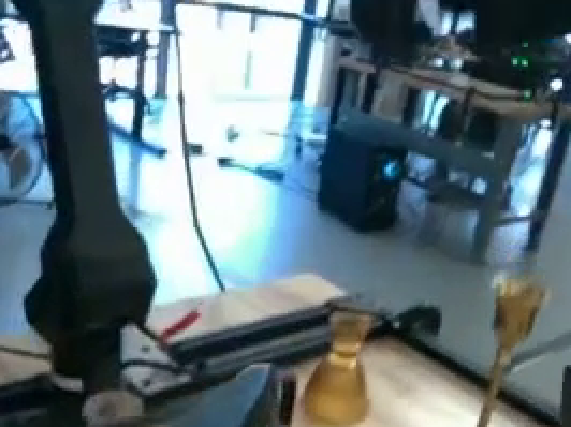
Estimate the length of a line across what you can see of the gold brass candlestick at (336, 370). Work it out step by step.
Actual size ≈ 10.8 cm
Edge pixels: (334, 424), (340, 310)
Size in pixels = √((340 - 334)² + (424 - 310)²) = 114 px
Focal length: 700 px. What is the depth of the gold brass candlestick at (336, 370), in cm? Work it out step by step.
Depth = focal length × actual size / size in pixels = 700 × 10.8 / 114 = 66.3 cm
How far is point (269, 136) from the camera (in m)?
4.76
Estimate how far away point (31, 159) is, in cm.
320.5
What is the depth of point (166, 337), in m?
0.69
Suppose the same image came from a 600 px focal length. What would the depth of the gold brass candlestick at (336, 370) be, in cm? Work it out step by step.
Depth = focal length × actual size / size in pixels = 600 × 10.8 / 114 = 56.8 cm
